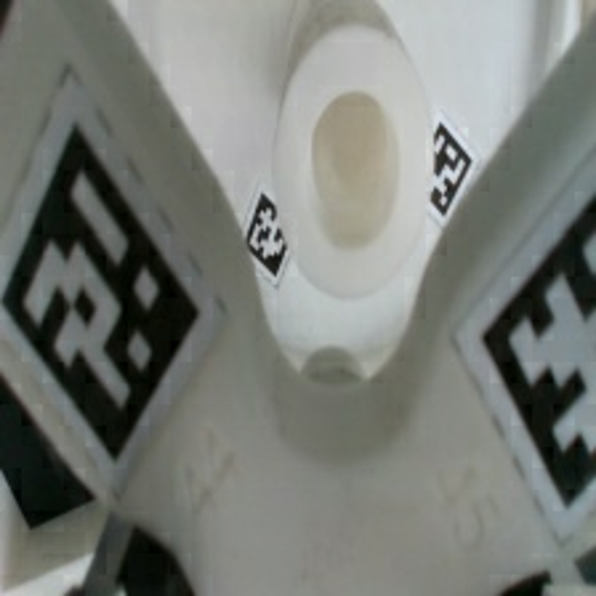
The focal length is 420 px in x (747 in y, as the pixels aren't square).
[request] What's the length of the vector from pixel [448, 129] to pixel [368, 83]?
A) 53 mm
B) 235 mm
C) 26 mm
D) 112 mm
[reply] D) 112 mm
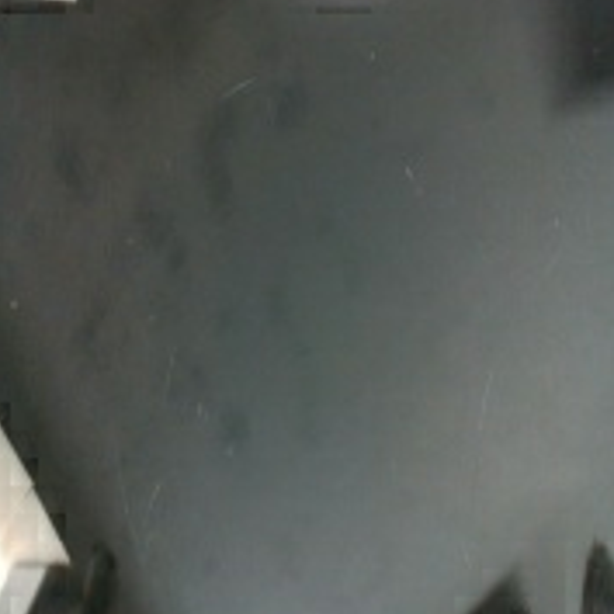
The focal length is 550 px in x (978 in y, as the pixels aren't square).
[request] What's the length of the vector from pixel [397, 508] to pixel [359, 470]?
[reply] 19 mm
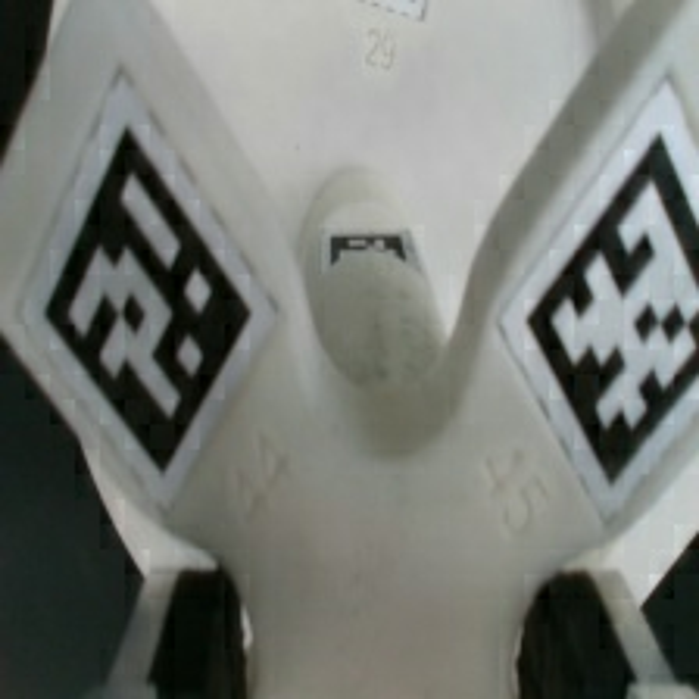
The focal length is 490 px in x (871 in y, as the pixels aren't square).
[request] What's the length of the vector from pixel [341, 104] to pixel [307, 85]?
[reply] 12 mm
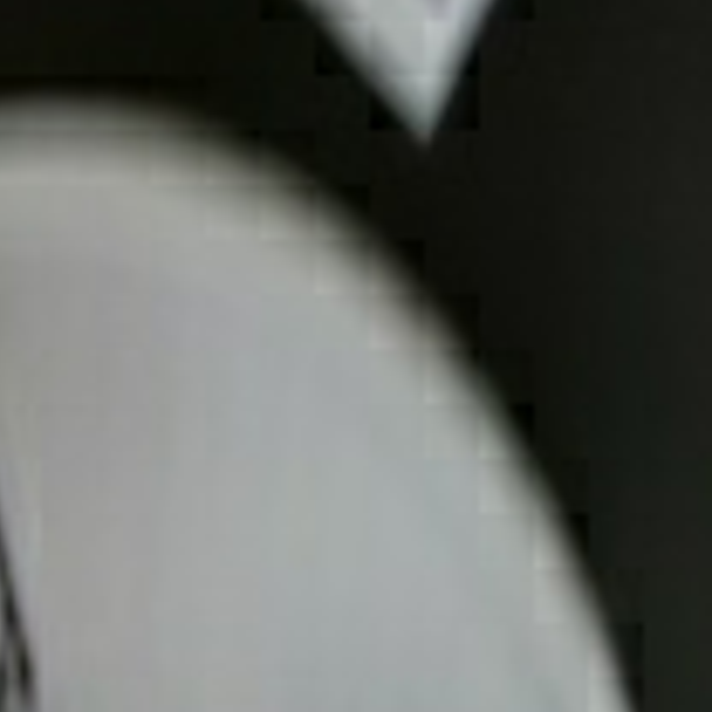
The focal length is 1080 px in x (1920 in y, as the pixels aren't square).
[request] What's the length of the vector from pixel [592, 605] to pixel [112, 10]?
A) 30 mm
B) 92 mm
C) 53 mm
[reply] B) 92 mm
